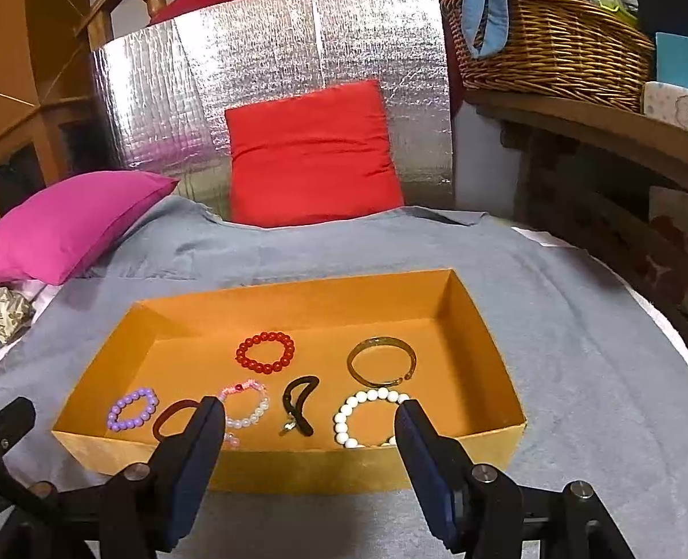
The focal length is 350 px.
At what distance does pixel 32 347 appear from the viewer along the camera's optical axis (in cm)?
39.5

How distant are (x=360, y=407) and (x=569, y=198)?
0.920 m

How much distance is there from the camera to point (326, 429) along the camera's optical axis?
0.858 feet

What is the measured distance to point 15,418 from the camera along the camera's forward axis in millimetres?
105

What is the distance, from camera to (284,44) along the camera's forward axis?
2.530 feet

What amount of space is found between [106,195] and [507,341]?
26.61 inches

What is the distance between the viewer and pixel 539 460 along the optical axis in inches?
8.58

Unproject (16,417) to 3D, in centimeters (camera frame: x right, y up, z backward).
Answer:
(-16.0, -6.5, -10.6)

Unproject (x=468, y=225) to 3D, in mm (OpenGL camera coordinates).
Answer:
(233, 103, -622)

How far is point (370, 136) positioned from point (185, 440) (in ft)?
2.717

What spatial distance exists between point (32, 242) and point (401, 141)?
2.929ft

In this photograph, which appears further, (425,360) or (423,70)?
(423,70)

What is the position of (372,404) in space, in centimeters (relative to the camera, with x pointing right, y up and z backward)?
(2.5, -10.2, -27.8)

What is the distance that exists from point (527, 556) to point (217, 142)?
1.052 m

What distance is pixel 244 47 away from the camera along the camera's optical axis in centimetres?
76.3

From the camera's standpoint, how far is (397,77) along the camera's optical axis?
2.683 feet

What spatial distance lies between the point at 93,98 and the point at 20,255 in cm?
67.6

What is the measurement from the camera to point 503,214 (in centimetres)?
104.6

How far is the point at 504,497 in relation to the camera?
0.207 ft

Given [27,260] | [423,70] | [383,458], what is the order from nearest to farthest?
1. [383,458]
2. [27,260]
3. [423,70]

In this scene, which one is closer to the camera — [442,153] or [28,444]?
[28,444]

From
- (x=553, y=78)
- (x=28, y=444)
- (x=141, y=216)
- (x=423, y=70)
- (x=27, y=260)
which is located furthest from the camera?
(x=423, y=70)

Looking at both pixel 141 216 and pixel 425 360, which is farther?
pixel 141 216
